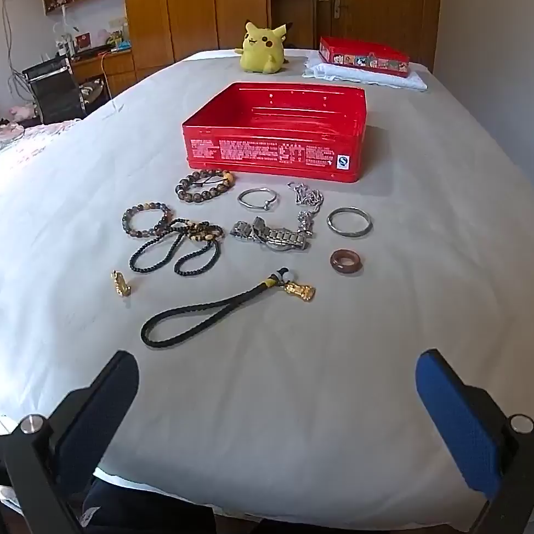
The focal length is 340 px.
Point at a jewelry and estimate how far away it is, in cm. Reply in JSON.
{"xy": [345, 209], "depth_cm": 38.3}
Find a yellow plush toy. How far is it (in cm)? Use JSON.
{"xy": [262, 54], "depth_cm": 81.8}
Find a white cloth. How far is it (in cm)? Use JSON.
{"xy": [290, 413], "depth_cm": 21.9}
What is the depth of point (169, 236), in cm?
35.7
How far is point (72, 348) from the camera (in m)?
0.25
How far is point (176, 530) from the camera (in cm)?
30.6
